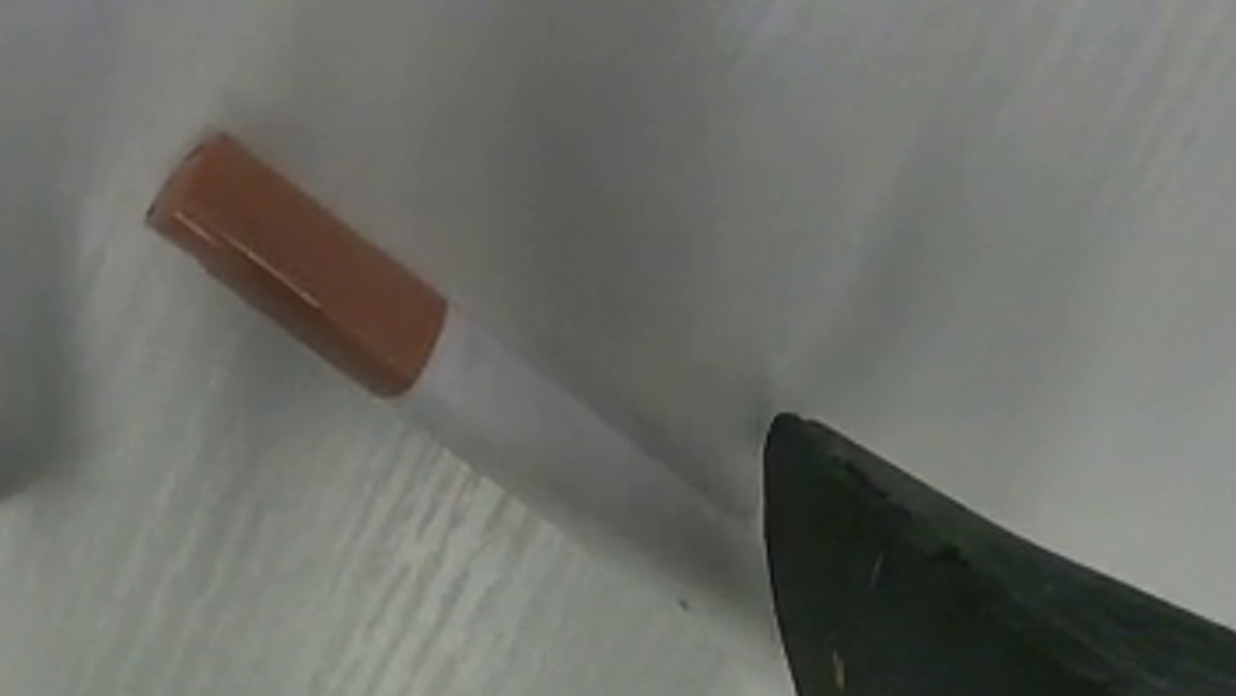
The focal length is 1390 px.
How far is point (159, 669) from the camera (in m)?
0.16
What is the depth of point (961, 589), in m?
0.10
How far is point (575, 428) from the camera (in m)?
0.16
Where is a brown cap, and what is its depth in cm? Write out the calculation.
Pixel: (232, 211)
Edges: (175, 169), (426, 360)
Size in the image = sqrt((426 - 175)**2 + (360 - 169)**2) = 315 px
True size ~ 3.2 cm
Distance from the camera = focal length * true size / size in the image = 1390 * 3.2 / 315 = 14.1 cm
